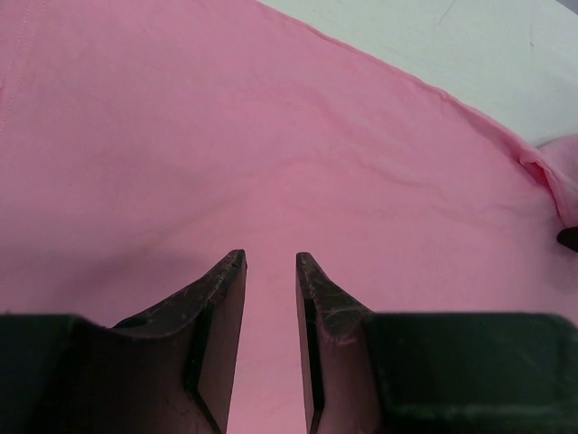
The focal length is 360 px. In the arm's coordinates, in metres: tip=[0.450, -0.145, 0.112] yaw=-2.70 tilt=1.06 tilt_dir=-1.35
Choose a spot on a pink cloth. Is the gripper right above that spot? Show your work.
Pink cloth: at (177, 133)
Going straight down, the gripper lands at: (222, 263)
Error right in the image ≈ -0.033 m
Error up in the image ≈ 0.084 m
Image right, in the arm's axes = (cos(yaw), sin(yaw)) = (cos(-2.70), sin(-2.70)) = (-0.904, -0.427)
Image up, in the arm's axes = (-sin(yaw), cos(yaw)) = (0.427, -0.904)
Move = error right × image right + error up × image up = -0.033 × (-0.904, -0.427) + 0.084 × (0.427, -0.904) = (0.066, -0.062) m
New position = tip + move = (0.450, -0.145) + (0.066, -0.062) = (0.516, -0.207) m
Distance to move = √(0.066² + (-0.062)²) = 0.091 m
Lined up (within 0.02 m)? 0.091 ≥ 0.02, so no
